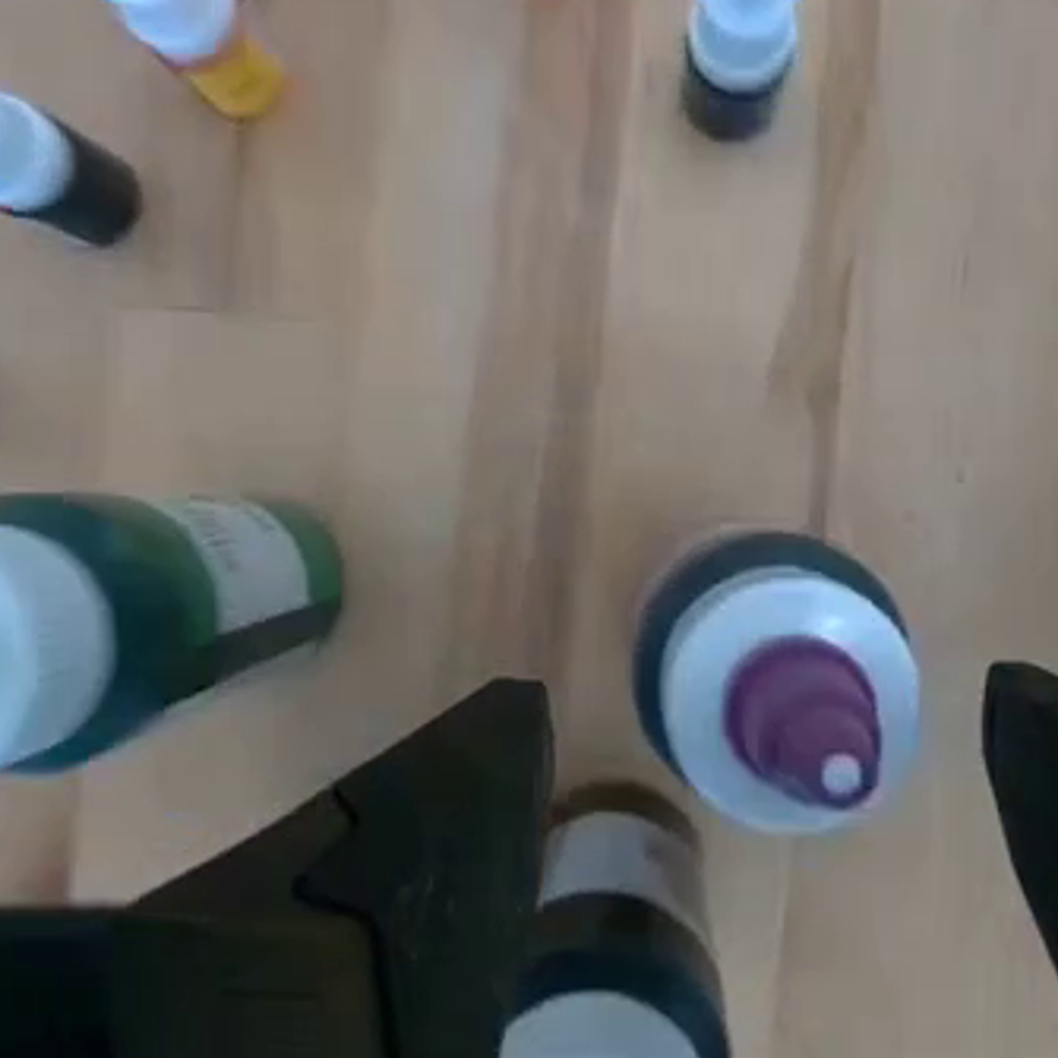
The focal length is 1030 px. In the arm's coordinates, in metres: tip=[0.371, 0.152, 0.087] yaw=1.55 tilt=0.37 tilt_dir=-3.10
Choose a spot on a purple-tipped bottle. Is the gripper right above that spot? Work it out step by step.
Purple-tipped bottle: pixel (772, 680)
Where the gripper would land: (774, 701)
Offset right in the image ≈ -0.001 m
Offset up in the image ≈ 0.004 m
Image right, in the arm's axes = (cos(yaw), sin(yaw)) = (cos(1.55), sin(1.55)) = (0.021, 1.000)
Image up, in the arm's axes = (-sin(yaw), cos(yaw)) = (-1.000, 0.021)
Move = offset right × image right + offset up × image up = -0.001 × (0.021, 1.000) + 0.004 × (-1.000, 0.021) = (-0.004, -0.001) m
New position = tip + move = (0.371, 0.152) + (-0.004, -0.001) = (0.367, 0.151) m
Distance to move = √((-0.004)² + (-0.001)²) = 0.004 m
Lined up (within 0.02 m)? 0.004 < 0.02, so yes
